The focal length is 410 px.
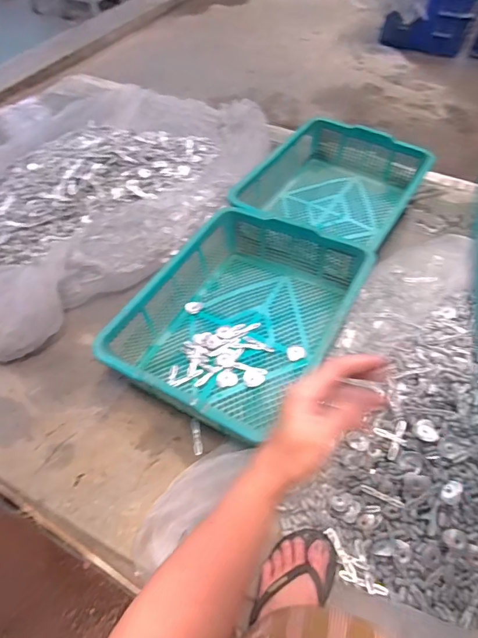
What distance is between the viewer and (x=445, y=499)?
62.2 centimetres

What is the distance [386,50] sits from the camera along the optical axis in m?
2.115

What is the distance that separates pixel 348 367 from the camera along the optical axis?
33.8cm

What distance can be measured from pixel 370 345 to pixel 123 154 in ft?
2.691

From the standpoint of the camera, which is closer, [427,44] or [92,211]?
[92,211]

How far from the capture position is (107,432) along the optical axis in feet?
2.460

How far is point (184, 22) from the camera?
220.5 centimetres

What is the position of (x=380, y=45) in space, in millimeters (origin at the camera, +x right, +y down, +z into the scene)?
(752, -1454, 2157)

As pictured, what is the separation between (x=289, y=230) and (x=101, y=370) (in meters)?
0.510

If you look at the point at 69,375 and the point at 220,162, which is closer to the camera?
the point at 69,375

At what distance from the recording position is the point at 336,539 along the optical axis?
627 mm

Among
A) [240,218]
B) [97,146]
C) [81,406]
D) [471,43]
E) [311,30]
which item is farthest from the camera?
[311,30]

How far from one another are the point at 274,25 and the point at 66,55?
109.8 centimetres

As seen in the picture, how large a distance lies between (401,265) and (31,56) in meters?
1.987

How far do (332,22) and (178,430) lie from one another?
2410mm

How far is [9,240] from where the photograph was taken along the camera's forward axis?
969mm

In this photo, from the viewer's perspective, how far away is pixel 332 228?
106.8 centimetres

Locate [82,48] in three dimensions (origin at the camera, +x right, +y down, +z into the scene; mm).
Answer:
(-769, -1325, 1992)

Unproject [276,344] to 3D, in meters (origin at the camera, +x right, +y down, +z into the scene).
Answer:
(0.078, 0.052, 0.839)

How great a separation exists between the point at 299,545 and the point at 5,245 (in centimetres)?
89.5

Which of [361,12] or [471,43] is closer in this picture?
[471,43]

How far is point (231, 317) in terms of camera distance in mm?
891

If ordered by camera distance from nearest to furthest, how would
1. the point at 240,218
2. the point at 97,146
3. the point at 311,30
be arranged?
the point at 240,218, the point at 97,146, the point at 311,30
